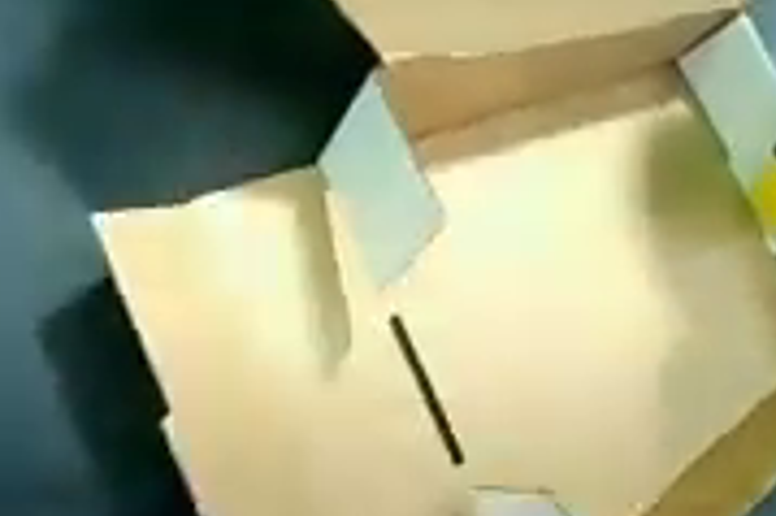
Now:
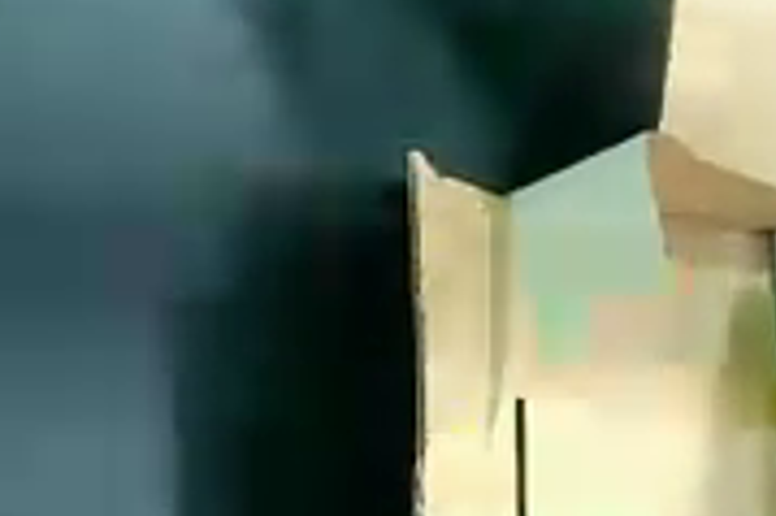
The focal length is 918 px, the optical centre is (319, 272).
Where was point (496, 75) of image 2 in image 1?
[271, 59]
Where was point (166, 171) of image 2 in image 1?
out of view
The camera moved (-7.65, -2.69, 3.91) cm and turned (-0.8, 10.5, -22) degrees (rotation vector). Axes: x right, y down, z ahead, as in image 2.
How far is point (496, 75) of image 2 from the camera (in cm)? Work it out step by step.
Same point in image 1: (271, 59)
Lens distortion: small
Without the rotation = (271, 59) rotated by (0.8, -10.5, 22) degrees = (191, 7)
Disparity in x = 191 - 496 = -305 px
Pixels from centre = 191 - 319 = -128 px
Depth = (focal length * move right - pixels from centre * move ahead) / disparity = (918 * (-7.65) - (-128) * 3.91) / (-305) = (-7022.7 - (-500.48)) / (-305) = -6522.22 / (-305) = 21.4 cm
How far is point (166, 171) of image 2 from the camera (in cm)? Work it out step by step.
Same point in image 1: out of view, so can't triangulate
Depth ~ 14.8 cm
